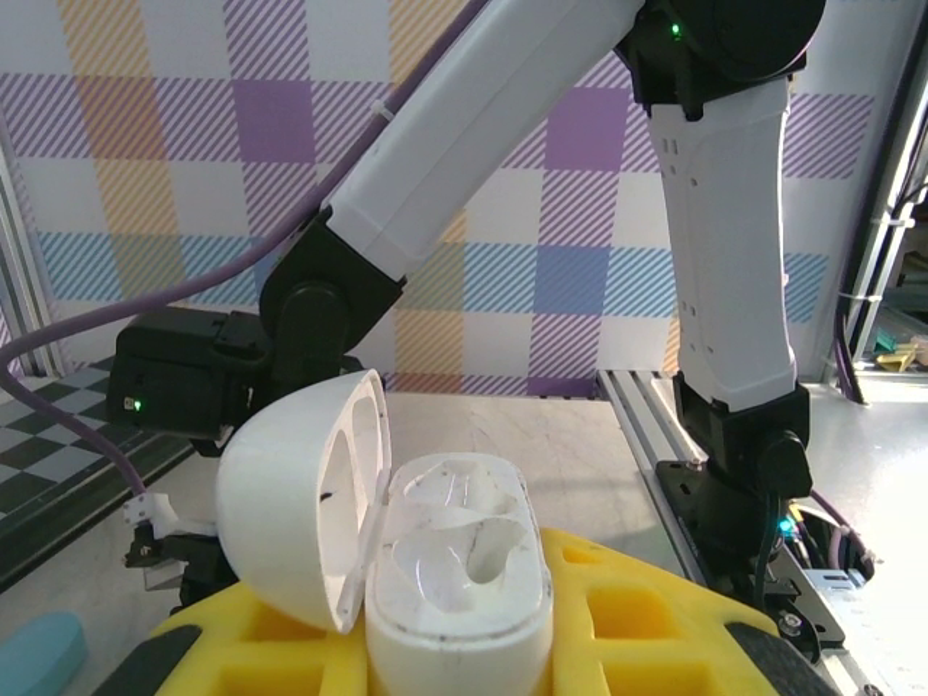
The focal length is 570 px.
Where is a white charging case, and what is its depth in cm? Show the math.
Position in the image: (432, 543)
Opposite edges: (236, 435), (550, 646)
Size in pixels = √((550 − 236)² + (646 − 435)²) = 378 px
Real size ≈ 4.0 cm
Distance from the camera = focal length × real size ÷ size in pixels = 570 × 4.0 ÷ 378 = 6.0 cm
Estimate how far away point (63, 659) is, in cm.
32.6
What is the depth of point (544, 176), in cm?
65.6
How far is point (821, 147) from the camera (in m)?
0.630
